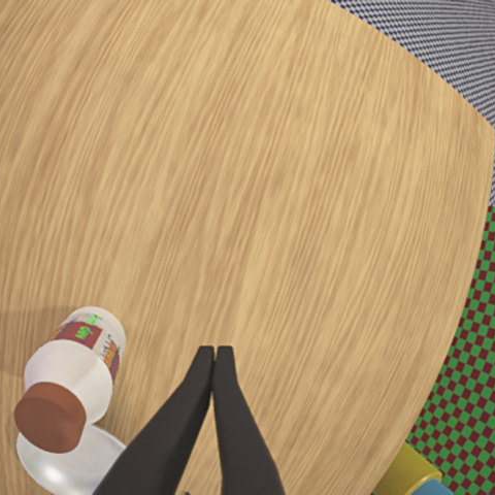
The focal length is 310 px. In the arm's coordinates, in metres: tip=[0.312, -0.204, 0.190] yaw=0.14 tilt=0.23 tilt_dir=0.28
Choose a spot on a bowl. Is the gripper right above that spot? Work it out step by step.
Bowl: at (72, 465)
Spot straight below the gripper: (193, 295)
Offset right in the picture ≈ -0.117 m
Offset up in the picture ≈ -0.149 m
Picture right, in the arm's axes = (cos(yaw), sin(yaw)) = (cos(0.14), sin(0.14)) = (0.990, 0.140)
Picture up, in the arm's axes = (-sin(yaw), cos(yaw)) = (-0.140, 0.990)
Move = offset right × picture right + offset up × picture up = -0.117 × (0.990, 0.140) + (-0.149) × (-0.140, 0.990) = (-0.095, -0.164) m
New position = tip + move = (0.312, -0.204) + (-0.095, -0.164) = (0.217, -0.368) m
Length of the move = √((-0.095)² + (-0.164)²) = 0.190 m
Lined up (within 0.02 m)? 0.190 ≥ 0.02, so no
